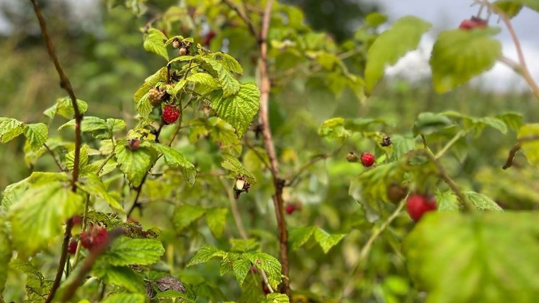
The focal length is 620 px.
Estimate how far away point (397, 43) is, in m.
0.39
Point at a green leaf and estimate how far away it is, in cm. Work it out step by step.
Pixel: (392, 47)
Edges: (364, 78), (419, 18)
Span in pixels = √((419 − 364)² + (78 − 18)²) = 81 px
Real span ≈ 5.2 cm
Depth = focal length × real span ÷ span in pixels = 620 × 5.2 ÷ 81 = 39.8 cm
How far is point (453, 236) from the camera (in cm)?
33.9
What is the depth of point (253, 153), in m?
0.72
